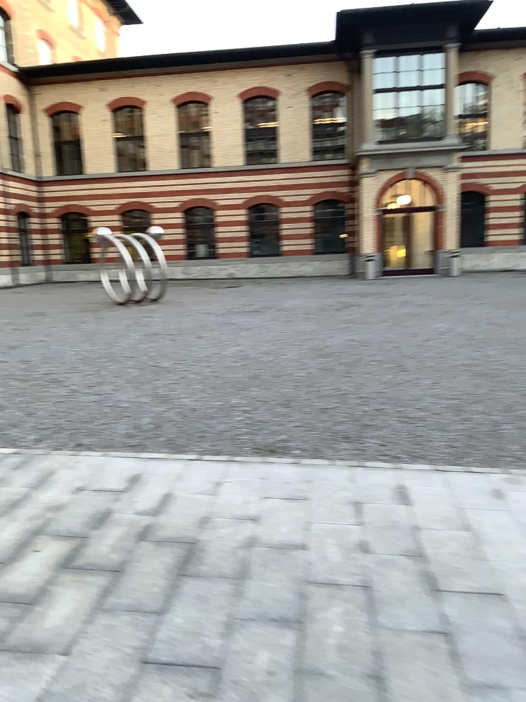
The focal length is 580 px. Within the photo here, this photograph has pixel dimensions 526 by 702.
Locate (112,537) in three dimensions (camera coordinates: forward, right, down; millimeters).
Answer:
(3119, -802, 1041)

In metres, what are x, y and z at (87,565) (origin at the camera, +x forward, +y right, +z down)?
(2.86, -0.86, 1.09)

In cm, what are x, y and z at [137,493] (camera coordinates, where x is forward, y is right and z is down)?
(368, -79, 95)

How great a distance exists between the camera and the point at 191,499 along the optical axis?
3611mm

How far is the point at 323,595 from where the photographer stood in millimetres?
2611

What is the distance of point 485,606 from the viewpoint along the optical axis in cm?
252

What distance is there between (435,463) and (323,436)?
95 centimetres

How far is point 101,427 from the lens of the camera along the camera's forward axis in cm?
497

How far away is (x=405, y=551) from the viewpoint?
2971mm

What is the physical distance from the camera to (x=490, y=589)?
264 centimetres

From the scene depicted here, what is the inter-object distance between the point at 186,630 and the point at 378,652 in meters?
0.77

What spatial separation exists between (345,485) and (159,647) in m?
1.85

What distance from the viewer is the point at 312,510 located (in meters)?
3.46

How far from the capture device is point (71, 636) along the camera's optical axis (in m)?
2.34

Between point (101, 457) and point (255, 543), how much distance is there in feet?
5.68

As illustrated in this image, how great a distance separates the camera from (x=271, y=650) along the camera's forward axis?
2.26 meters
